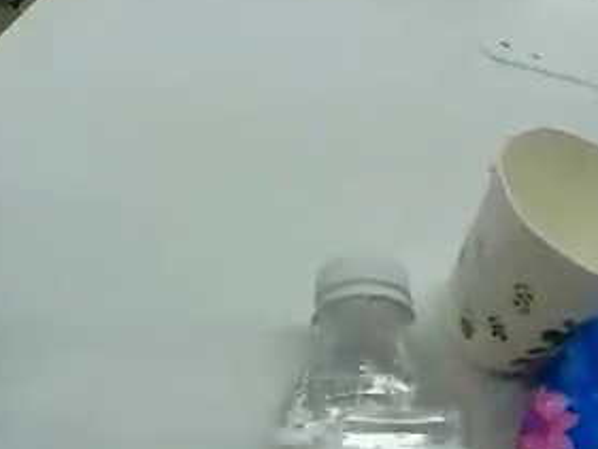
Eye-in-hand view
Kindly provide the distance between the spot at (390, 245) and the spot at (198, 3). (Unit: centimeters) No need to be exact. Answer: Just about 30 centimeters.
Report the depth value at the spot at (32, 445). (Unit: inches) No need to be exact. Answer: 5 inches, roughly.
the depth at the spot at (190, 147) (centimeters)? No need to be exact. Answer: I'd say 24 centimeters.
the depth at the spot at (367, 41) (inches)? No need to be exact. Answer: Roughly 14 inches from the viewpoint.
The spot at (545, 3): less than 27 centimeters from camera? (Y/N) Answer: N
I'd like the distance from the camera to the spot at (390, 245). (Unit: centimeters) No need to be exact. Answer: The spot at (390, 245) sits about 20 centimeters away.
